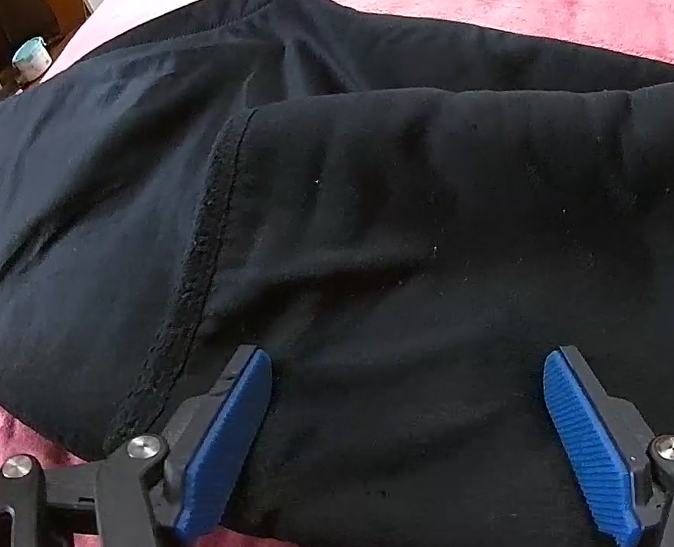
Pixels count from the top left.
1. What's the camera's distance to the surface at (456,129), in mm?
Depth: 154 millimeters.
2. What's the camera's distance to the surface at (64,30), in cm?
That's 119.0 centimeters.
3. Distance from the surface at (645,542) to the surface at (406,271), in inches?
They're about 4.4 inches apart.
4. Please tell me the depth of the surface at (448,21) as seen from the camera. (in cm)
Roughly 20.8 centimeters from the viewpoint.
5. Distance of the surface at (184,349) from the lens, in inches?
It's roughly 6.3 inches from the lens.
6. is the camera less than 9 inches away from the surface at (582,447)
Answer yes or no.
Yes
